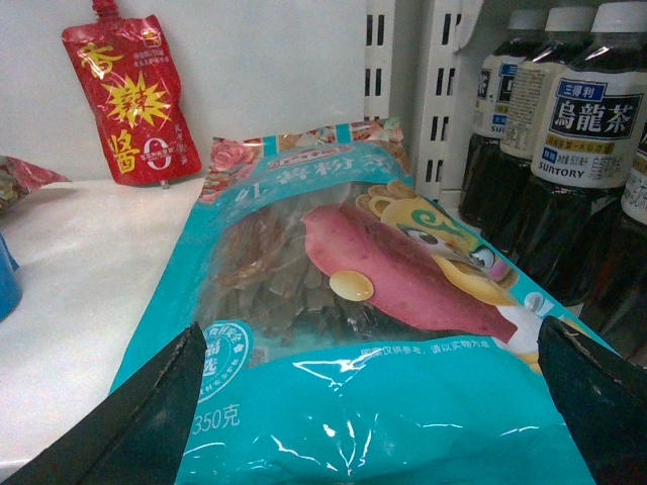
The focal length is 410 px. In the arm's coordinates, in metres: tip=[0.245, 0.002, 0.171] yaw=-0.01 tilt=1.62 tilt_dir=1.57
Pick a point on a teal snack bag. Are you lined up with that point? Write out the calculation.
Teal snack bag: pixel (355, 334)
Spot straight below the gripper: (362, 460)
Gap right in the picture: about 0.001 m
Gap up in the picture: about 0.048 m
Picture right, in the arm's axes = (cos(yaw), sin(yaw)) = (cos(-0.01), sin(-0.01)) = (1.000, -0.010)
Picture up, in the arm's axes = (-sin(yaw), cos(yaw)) = (0.010, 1.000)
Move = gap right * picture right + gap up * picture up = 0.001 * (1.000, -0.010) + 0.048 * (0.010, 1.000) = (0.001, 0.048) m
New position = tip + move = (0.245, 0.002) + (0.001, 0.048) = (0.246, 0.050) m
Distance to move = sqrt(0.001^2 + 0.048^2) = 0.048 m
Lined up (within 0.02 m)? 0.048 >= 0.02, so no
